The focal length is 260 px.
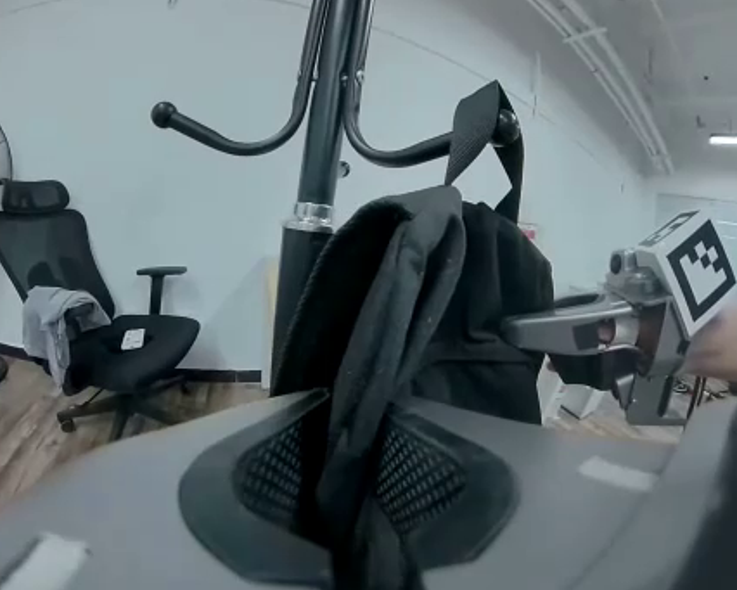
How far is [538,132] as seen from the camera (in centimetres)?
170.9

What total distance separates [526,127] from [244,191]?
80.96 inches

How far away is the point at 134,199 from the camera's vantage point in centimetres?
86.1

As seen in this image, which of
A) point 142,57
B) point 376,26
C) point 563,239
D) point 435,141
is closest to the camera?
point 435,141

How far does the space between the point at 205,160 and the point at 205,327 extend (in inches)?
32.64

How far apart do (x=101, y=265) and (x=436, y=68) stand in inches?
84.12

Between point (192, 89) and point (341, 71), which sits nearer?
point (341, 71)

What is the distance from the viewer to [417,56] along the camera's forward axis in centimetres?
116.6

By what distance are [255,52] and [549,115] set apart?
7.465 ft

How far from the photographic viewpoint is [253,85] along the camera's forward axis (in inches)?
36.33

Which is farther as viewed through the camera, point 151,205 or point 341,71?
point 151,205

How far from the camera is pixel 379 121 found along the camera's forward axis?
1.219m

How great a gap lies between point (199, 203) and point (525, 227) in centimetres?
194.1

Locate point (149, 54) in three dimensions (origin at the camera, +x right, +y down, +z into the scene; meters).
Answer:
(-0.987, -1.100, 0.655)

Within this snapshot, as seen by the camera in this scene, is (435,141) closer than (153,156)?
Yes

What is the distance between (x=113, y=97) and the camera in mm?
656

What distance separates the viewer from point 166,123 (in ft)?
0.444

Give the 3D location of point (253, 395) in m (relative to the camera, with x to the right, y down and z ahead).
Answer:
(-0.593, 0.544, 1.274)

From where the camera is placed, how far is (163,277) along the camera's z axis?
970 mm

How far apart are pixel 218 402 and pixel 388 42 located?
7.006ft

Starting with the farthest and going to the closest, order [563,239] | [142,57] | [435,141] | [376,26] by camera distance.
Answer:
[563,239]
[376,26]
[142,57]
[435,141]

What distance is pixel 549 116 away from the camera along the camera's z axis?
171.9 cm

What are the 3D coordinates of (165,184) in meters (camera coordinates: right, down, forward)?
(-0.910, -0.487, 0.906)
